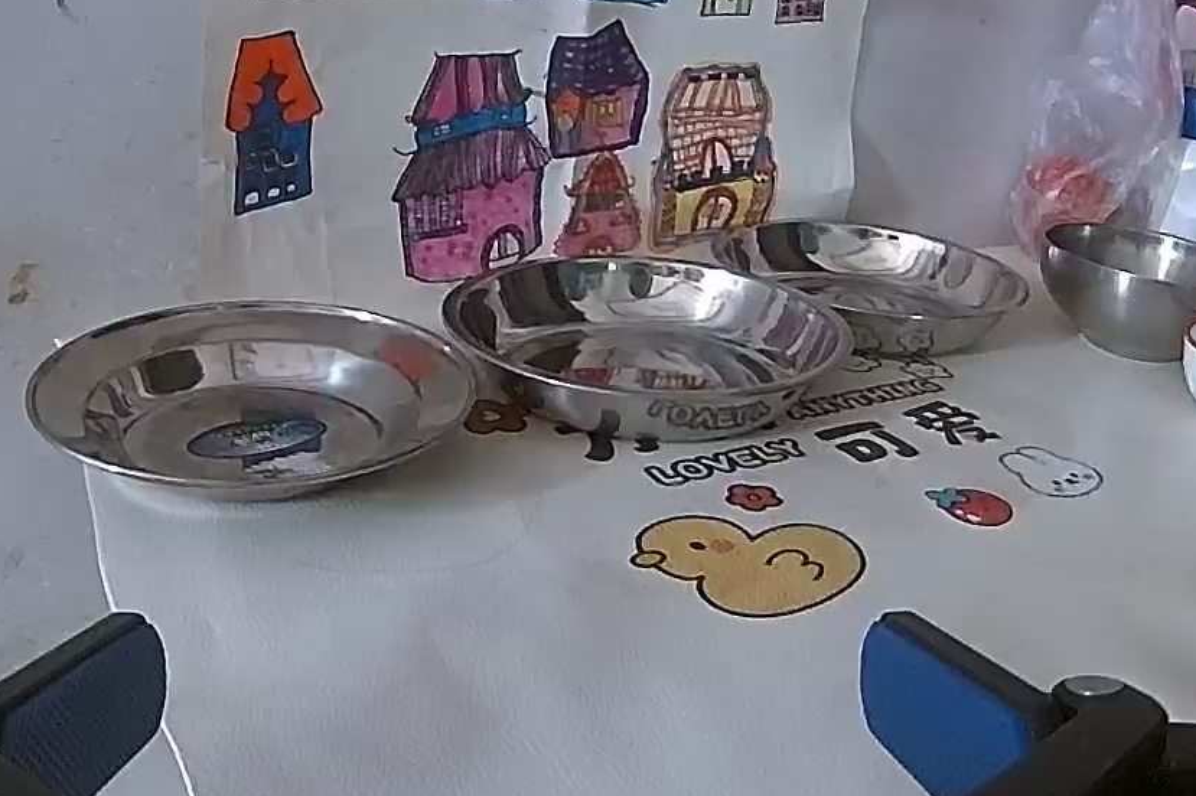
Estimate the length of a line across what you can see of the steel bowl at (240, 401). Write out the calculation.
True span ≈ 15.2 cm
Opposite edges: (26, 402), (471, 402)
Span in pixels = 471 - 26 = 445 px
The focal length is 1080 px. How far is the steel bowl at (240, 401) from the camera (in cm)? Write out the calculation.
Depth = focal length × true span / span in pixels = 1080 × 15.2 / 445 = 36.9 cm
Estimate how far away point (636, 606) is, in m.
0.291
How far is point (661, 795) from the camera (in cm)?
22.1
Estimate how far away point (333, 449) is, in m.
0.365
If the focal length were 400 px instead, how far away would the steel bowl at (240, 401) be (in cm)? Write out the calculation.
Depth = focal length × true span / span in pixels = 400 × 15.2 / 445 = 13.7 cm
